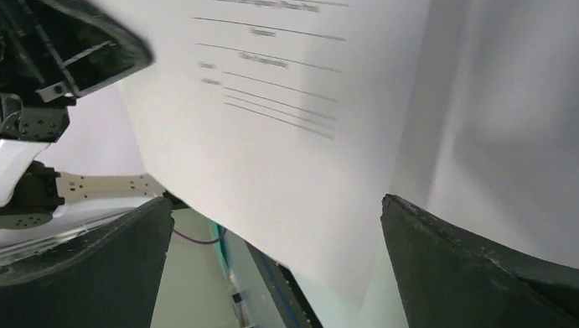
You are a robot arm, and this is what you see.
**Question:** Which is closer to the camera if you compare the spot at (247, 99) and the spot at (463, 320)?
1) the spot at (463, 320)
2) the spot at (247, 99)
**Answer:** 1) the spot at (463, 320)

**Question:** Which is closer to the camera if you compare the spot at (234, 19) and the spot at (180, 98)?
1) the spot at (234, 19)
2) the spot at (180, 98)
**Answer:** 1) the spot at (234, 19)

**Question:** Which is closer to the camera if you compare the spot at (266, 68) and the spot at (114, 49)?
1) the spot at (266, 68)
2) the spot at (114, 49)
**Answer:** 1) the spot at (266, 68)

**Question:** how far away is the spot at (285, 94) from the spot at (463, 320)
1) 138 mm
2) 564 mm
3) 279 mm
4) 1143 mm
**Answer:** 1) 138 mm

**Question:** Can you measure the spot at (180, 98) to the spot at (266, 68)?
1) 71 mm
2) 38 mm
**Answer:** 1) 71 mm

